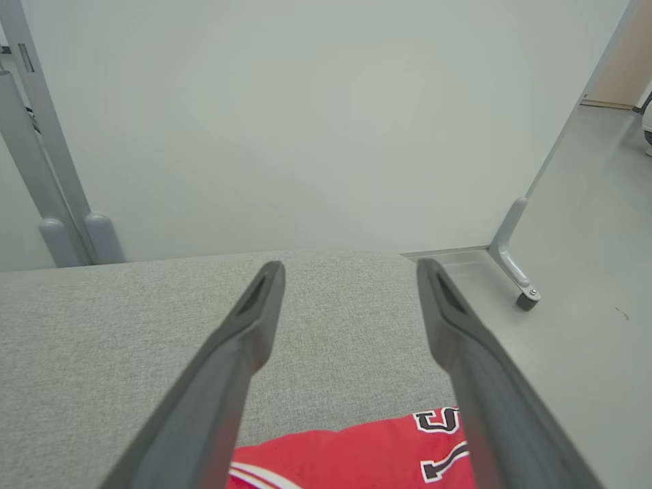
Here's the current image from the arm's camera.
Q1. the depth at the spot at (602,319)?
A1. Roughly 886 mm.

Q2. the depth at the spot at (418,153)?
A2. Roughly 694 mm.

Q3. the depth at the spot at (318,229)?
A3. Roughly 749 mm.

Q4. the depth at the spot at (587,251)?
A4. Roughly 1153 mm.

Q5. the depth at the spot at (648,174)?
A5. Roughly 1718 mm.

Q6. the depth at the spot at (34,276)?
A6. Roughly 309 mm.

